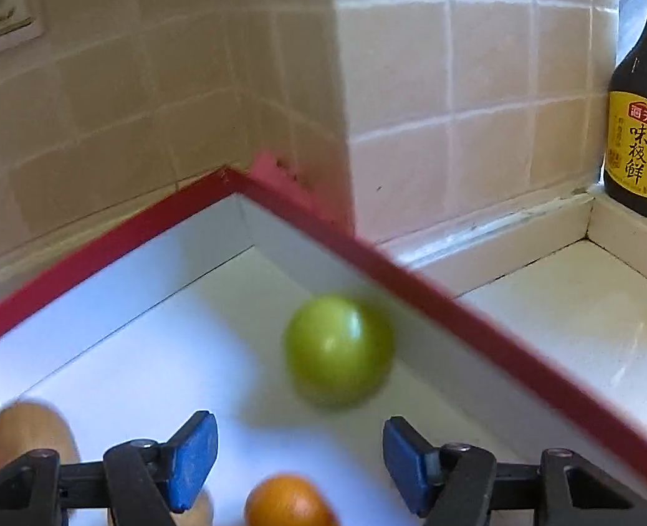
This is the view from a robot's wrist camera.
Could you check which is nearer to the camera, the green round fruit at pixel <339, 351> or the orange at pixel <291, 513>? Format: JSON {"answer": "orange"}
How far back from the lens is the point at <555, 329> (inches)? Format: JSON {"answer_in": 11.8}
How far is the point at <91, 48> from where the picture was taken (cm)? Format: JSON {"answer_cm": 31.8}
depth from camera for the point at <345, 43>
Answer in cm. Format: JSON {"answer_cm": 22.1}
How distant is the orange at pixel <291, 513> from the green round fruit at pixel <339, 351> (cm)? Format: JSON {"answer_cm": 7.3}
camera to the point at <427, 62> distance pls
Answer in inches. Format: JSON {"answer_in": 9.7}
